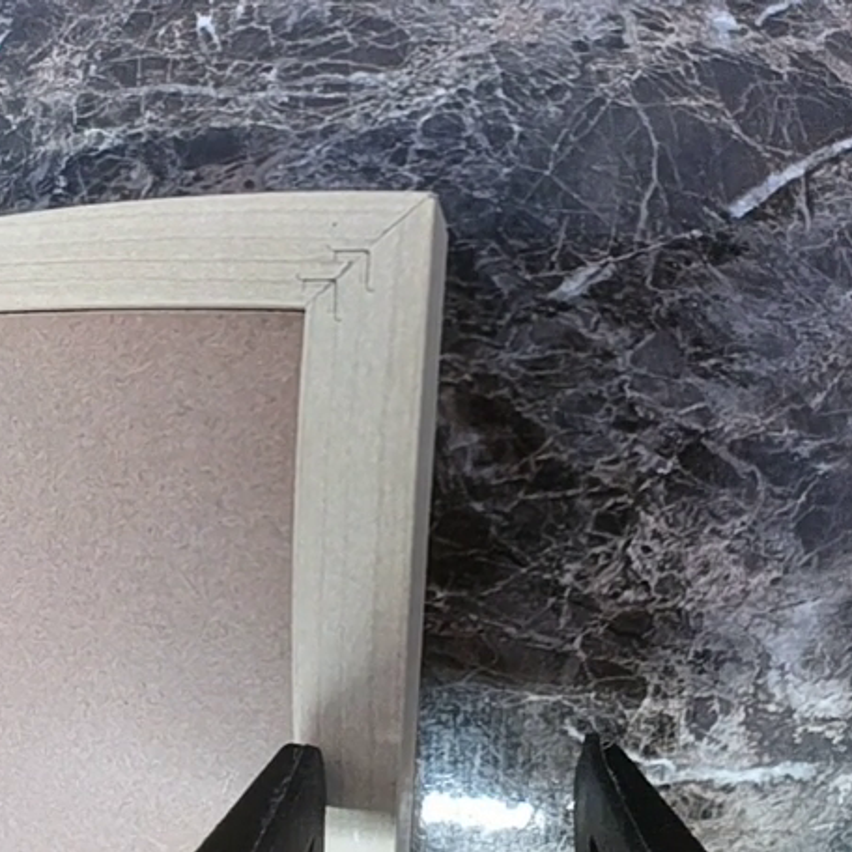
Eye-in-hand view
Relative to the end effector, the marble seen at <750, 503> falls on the right.
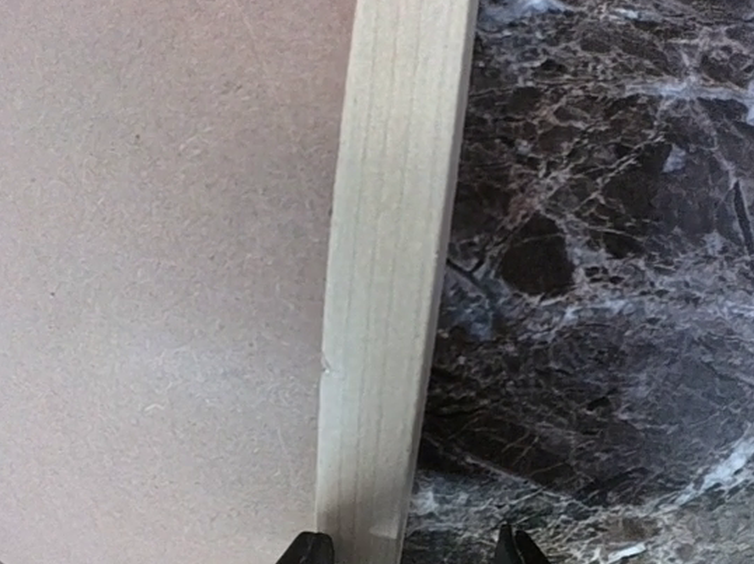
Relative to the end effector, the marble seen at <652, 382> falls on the right.
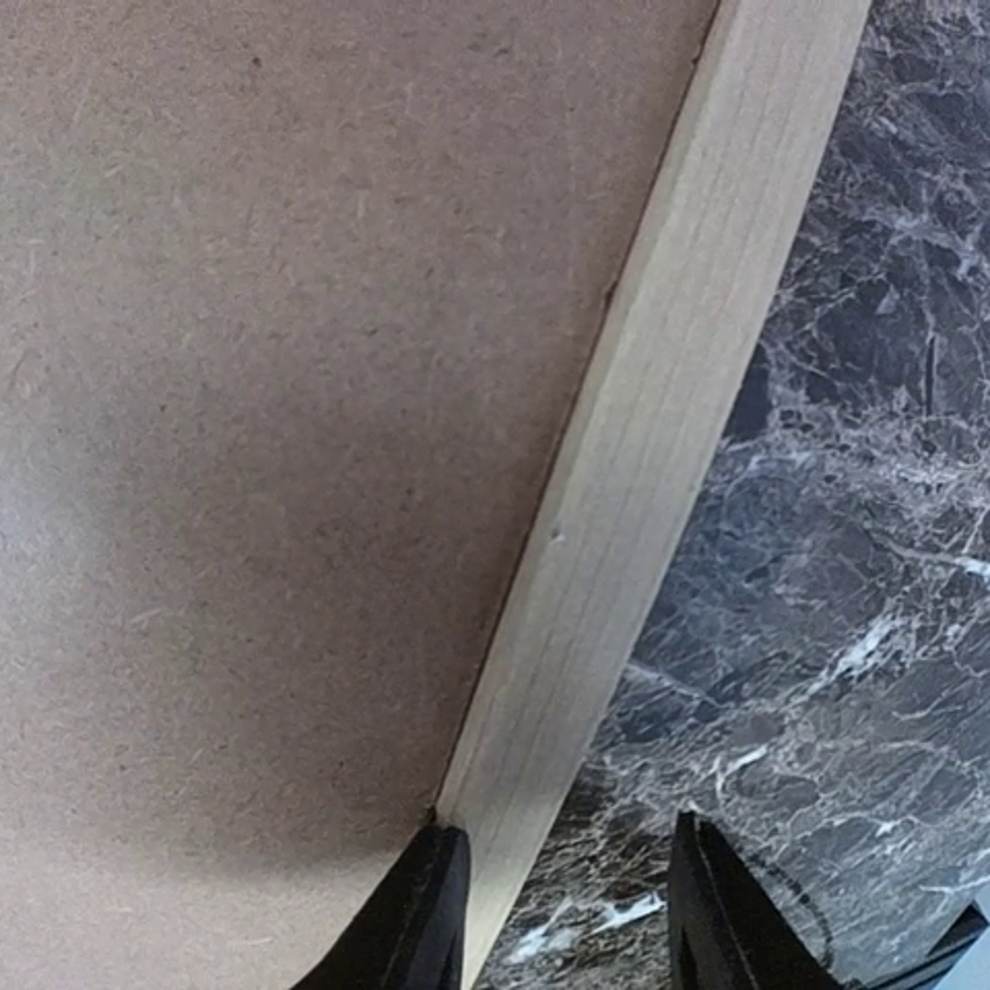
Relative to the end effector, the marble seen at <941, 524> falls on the right.
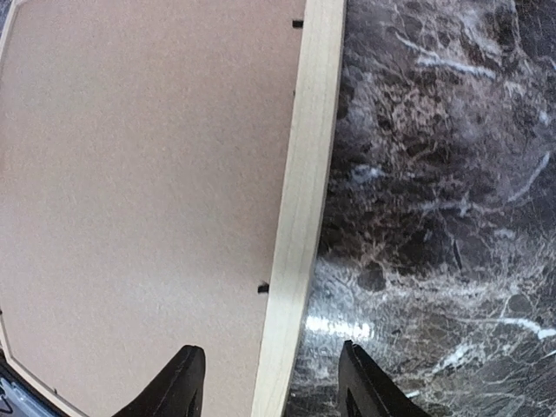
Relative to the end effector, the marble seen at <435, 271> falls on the right.
